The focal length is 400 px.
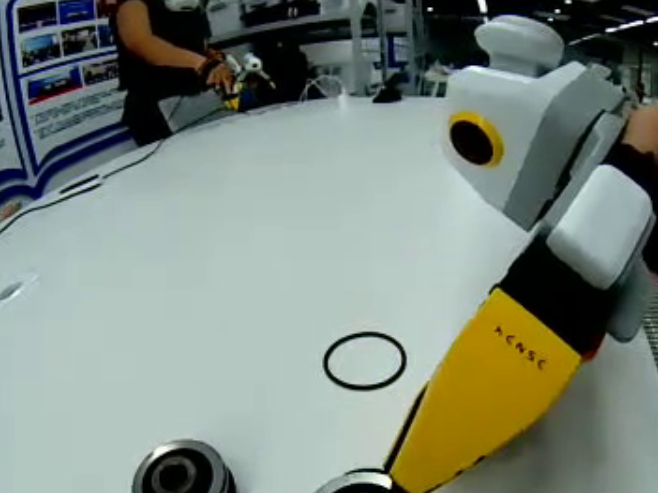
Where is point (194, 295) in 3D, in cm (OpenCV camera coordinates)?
(-10.2, 3.4, 28.6)

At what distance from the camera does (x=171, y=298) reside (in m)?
0.286

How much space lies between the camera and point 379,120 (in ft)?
3.098

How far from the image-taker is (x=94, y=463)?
152mm

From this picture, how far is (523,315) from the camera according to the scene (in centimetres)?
8.1

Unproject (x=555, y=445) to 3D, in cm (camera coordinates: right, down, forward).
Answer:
(10.0, 8.3, 13.6)

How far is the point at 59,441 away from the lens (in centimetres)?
16.5

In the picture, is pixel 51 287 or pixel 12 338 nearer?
pixel 12 338

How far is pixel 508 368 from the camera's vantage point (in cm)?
7.9

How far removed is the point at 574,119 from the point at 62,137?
2544 mm

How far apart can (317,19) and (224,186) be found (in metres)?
2.009

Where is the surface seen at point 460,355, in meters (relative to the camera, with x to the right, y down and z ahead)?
(0.031, 0.025, 0.086)

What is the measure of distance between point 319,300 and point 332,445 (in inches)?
4.51

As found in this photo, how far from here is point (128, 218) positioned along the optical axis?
49.6 centimetres

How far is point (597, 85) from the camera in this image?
0.129 meters

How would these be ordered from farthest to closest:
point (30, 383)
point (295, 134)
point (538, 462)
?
point (295, 134)
point (30, 383)
point (538, 462)

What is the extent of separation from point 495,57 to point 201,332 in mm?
227

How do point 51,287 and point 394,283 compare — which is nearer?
point 394,283

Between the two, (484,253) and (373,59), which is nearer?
(484,253)

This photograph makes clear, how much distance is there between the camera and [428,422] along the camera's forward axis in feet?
0.283

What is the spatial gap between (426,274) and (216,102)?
60.81 inches

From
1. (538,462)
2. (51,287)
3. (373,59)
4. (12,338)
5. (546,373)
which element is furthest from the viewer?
(373,59)

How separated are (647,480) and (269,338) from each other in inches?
8.55
